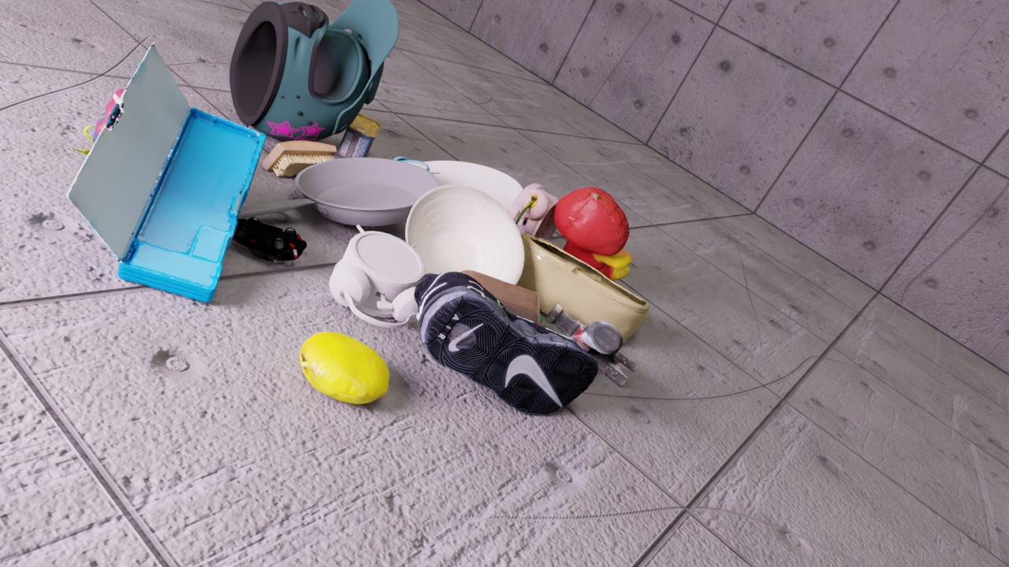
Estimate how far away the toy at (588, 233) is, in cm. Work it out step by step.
Edges: (601, 189), (602, 273)
True span across the view ≈ 14.0 cm
Apparent span = sqrt((602 - 601)^2 + (273 - 189)^2) = 84 px
Focal length ≈ 720 px
Depth = focal length * true span / apparent span = 720 * 14.0 / 84 = 120.0 cm
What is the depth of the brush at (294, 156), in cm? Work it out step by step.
Edges: (264, 158), (333, 158)
True span across the view ≈ 10.3 cm
Apparent span = 333 - 264 = 69 px
Depth = focal length * true span / apparent span = 720 * 10.3 / 69 = 107.5 cm
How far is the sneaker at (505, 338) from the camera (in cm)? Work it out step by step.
Edges: (416, 284), (585, 390)
True span across the view ≈ 23.1 cm
Apparent span = sqrt((585 - 416)^2 + (390 - 284)^2) = 199 px
Depth = focal length * true span / apparent span = 720 * 23.1 / 199 = 83.6 cm
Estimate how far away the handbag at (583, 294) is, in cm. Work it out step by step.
Edges: (522, 239), (648, 315)
True span across the view ≈ 22.8 cm
Apparent span = sqrt((648 - 522)^2 + (315 - 239)^2) = 147 px
Depth = focal length * true span / apparent span = 720 * 22.8 / 147 = 111.7 cm
